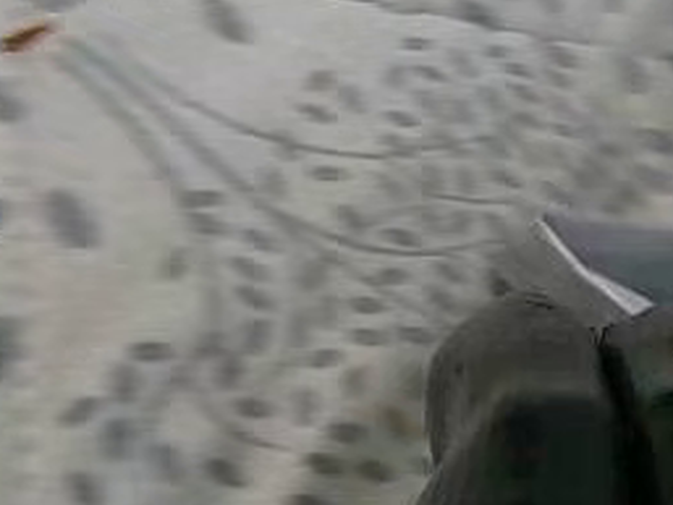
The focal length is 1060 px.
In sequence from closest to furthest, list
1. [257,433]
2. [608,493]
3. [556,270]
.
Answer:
[608,493], [257,433], [556,270]

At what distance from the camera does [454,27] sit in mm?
175

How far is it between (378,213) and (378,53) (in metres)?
0.03

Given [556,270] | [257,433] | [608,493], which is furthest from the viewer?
[556,270]

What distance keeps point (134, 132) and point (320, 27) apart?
3.6 centimetres

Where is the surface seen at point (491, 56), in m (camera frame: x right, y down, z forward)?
(0.026, -0.032, 0.174)

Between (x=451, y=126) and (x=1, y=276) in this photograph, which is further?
(x=451, y=126)

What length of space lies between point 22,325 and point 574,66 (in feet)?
0.33

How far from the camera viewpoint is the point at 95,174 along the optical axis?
0.14 meters

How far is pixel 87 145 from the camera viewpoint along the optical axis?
0.470ft

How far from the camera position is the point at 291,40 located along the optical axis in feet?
0.53

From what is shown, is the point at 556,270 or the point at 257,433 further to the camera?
the point at 556,270

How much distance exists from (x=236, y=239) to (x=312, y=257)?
0.01 m

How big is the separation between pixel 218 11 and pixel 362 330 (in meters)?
0.05

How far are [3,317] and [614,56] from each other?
112 millimetres

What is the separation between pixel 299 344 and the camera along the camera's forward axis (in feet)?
0.46

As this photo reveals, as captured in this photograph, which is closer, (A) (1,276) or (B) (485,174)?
(A) (1,276)

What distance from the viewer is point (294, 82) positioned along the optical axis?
0.16m

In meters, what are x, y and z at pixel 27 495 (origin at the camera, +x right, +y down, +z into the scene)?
(-0.033, 0.027, 0.121)

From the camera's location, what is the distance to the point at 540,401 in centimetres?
7.1

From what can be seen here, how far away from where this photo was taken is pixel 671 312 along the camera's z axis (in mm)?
101

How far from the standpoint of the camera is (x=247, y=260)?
0.14m

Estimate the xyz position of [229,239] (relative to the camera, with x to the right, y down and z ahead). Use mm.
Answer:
(-14, -2, 143)
